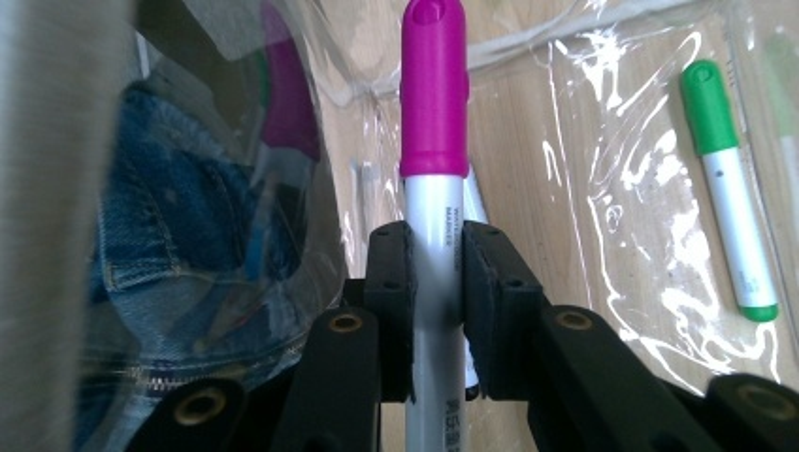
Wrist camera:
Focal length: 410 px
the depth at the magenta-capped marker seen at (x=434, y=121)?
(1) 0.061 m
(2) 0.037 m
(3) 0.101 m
3
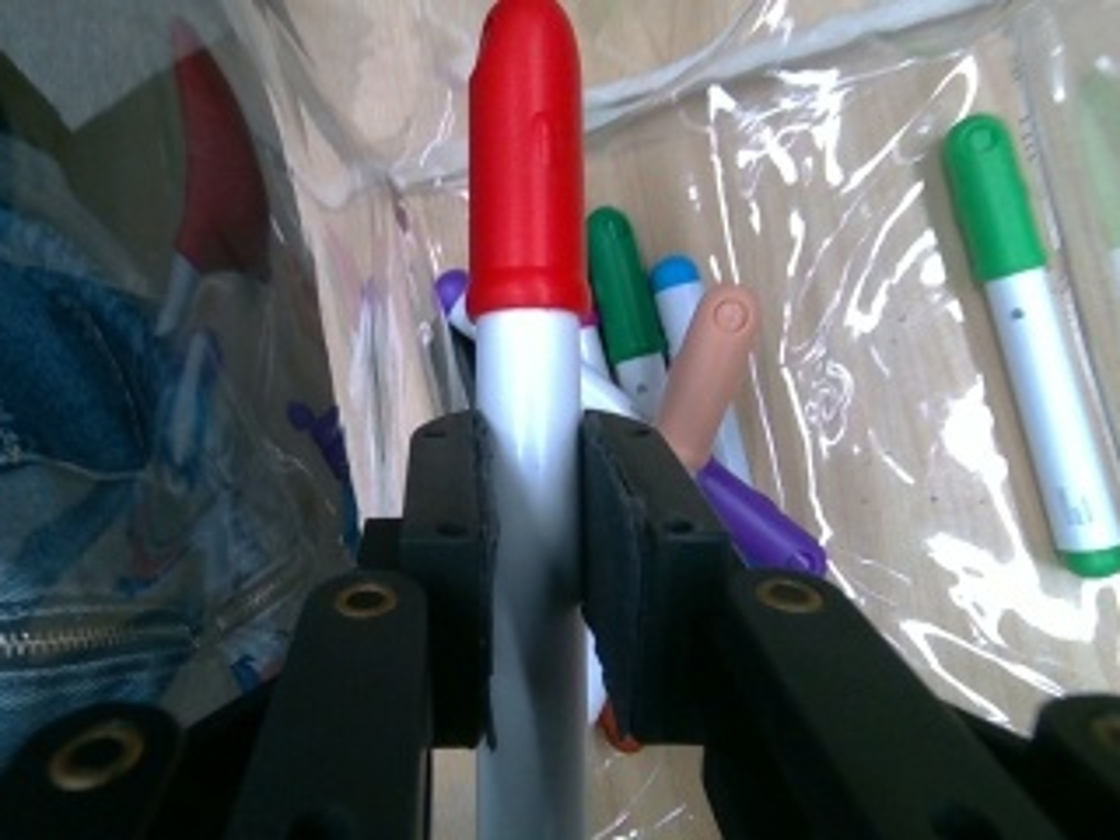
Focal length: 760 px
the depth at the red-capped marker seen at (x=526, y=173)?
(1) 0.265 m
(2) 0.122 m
2
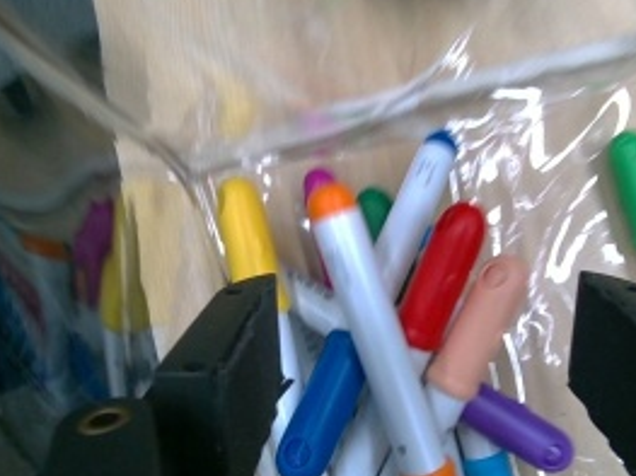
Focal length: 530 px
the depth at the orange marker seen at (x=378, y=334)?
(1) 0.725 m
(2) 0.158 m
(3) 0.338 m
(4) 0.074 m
2
